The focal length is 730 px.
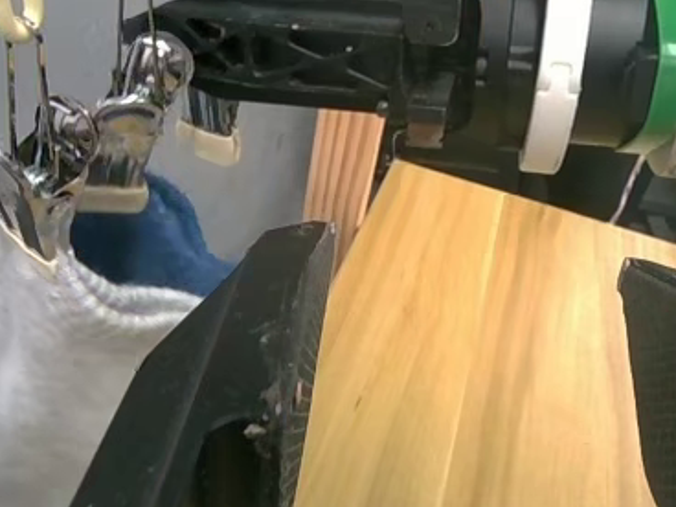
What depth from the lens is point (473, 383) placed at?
39.9cm

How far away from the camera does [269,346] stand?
0.07m

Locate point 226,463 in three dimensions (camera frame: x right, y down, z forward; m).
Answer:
(-0.009, 0.018, 0.066)

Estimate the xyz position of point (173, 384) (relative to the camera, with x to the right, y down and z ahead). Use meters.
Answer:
(-0.015, 0.012, 0.069)

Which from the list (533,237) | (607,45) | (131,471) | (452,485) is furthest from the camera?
(533,237)

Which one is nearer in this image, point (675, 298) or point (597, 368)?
point (675, 298)

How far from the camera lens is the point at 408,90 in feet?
0.53

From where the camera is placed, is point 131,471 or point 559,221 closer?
point 131,471

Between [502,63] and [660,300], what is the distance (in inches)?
3.29

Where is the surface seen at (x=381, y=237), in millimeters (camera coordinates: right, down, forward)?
(31, -11, 509)

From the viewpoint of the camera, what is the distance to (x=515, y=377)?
15.77 inches

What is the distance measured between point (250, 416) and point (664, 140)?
13.7 centimetres

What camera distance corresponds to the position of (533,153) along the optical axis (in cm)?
16.5

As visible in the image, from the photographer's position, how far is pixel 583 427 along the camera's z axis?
374mm

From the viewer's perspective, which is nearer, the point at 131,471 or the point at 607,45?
the point at 131,471

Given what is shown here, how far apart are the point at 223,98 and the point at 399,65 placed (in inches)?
1.76

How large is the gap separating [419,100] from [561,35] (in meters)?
0.03

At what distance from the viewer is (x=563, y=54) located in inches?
5.93

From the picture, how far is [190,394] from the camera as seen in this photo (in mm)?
67

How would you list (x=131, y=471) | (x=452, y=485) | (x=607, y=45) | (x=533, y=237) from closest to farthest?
(x=131, y=471) → (x=607, y=45) → (x=452, y=485) → (x=533, y=237)

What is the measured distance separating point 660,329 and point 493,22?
0.296 ft

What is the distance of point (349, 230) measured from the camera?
545 millimetres
